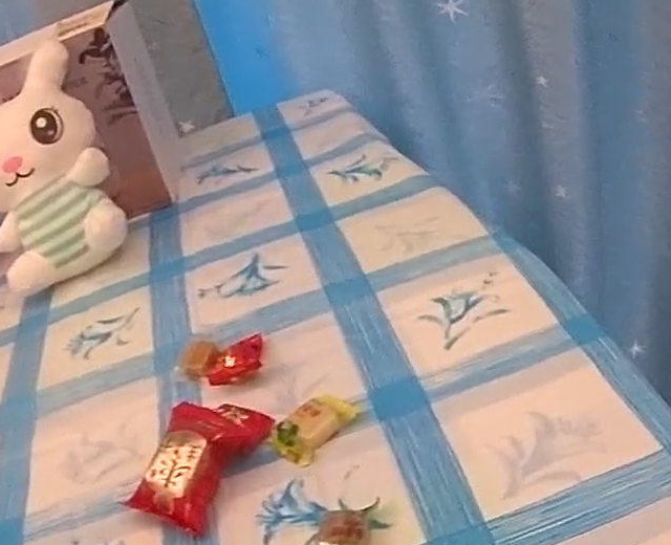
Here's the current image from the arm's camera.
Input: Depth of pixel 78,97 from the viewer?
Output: Approximately 645mm
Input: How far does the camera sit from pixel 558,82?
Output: Approximately 831mm
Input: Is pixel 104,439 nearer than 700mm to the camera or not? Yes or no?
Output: Yes
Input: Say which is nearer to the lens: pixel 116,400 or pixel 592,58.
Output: Pixel 116,400
